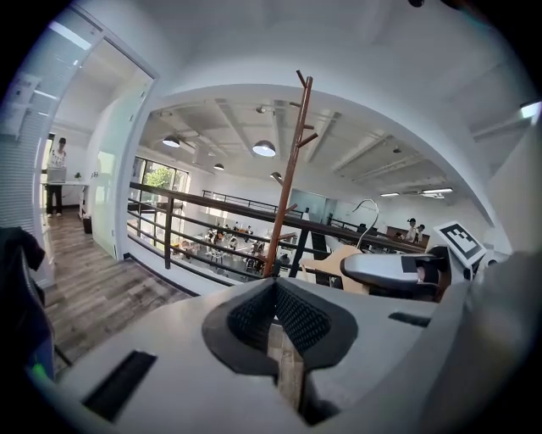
Q1. is the point at [161, 282] further away than 100 inches from cam
[A] Yes [B] No
A1. [B] No

Q2. Compute the depth of the point at [324, 229] in camera coordinates.
[A] 39.6 inches [B] 117.1 inches [C] 68.1 inches [D] 23.0 inches
A2. [A] 39.6 inches

Q3. How far away from the viewer does the point at [233, 242] sit?
[A] 136.0 inches [B] 277.7 inches [C] 66.6 inches [D] 32.6 inches
A3. [B] 277.7 inches

